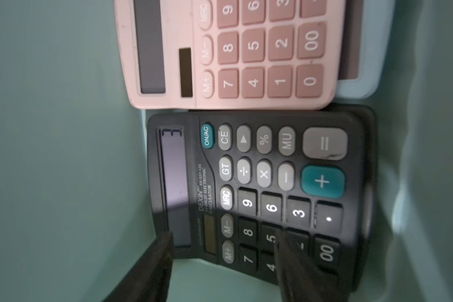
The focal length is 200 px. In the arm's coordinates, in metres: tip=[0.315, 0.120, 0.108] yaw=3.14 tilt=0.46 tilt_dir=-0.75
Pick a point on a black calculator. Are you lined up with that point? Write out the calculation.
Black calculator: at (249, 174)
Where the gripper would land: (248, 199)
Error right in the image ≈ 0.001 m
Error up in the image ≈ 0.017 m
Image right, in the arm's axes = (cos(yaw), sin(yaw)) = (cos(3.14), sin(3.14)) = (-1.000, 0.002)
Image up, in the arm's axes = (-sin(yaw), cos(yaw)) = (-0.002, -1.000)
Move = error right × image right + error up × image up = 0.001 × (-1.000, 0.002) + 0.017 × (-0.002, -1.000) = (-0.001, -0.017) m
Target = tip + move = (0.315, 0.120) + (-0.001, -0.017) = (0.314, 0.103) m
Distance to move = √((-0.001)² + (-0.017)²) = 0.017 m
Lined up (within 0.02 m)? 0.017 < 0.02, so yes
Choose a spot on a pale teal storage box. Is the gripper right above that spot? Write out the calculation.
Pale teal storage box: at (55, 221)
Where the gripper would land: (248, 199)
Error right in the image ≈ -0.094 m
Error up in the image ≈ 0.001 m
Image right, in the arm's axes = (cos(yaw), sin(yaw)) = (cos(3.14), sin(3.14)) = (-1.000, 0.002)
Image up, in the arm's axes = (-sin(yaw), cos(yaw)) = (-0.002, -1.000)
Move = error right × image right + error up × image up = -0.094 × (-1.000, 0.002) + 0.001 × (-0.002, -1.000) = (0.094, -0.001) m
Target = tip + move = (0.315, 0.120) + (0.094, -0.001) = (0.409, 0.119) m
Distance to move = √(0.094² + (-0.001)²) = 0.094 m
Lined up (within 0.02 m)? 0.094 ≥ 0.02, so no
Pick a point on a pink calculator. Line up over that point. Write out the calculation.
Pink calculator: at (229, 28)
Where the gripper would land: (248, 199)
Error right in the image ≈ -0.012 m
Error up in the image ≈ 0.103 m
Image right, in the arm's axes = (cos(yaw), sin(yaw)) = (cos(3.14), sin(3.14)) = (-1.000, 0.002)
Image up, in the arm's axes = (-sin(yaw), cos(yaw)) = (-0.002, -1.000)
Move = error right × image right + error up × image up = -0.012 × (-1.000, 0.002) + 0.103 × (-0.002, -1.000) = (0.012, -0.103) m
Target = tip + move = (0.315, 0.120) + (0.012, -0.103) = (0.327, 0.017) m
Distance to move = √(0.012² + (-0.103)²) = 0.104 m
Lined up before the move (within 0.02 m)? 0.104 ≥ 0.02, so no
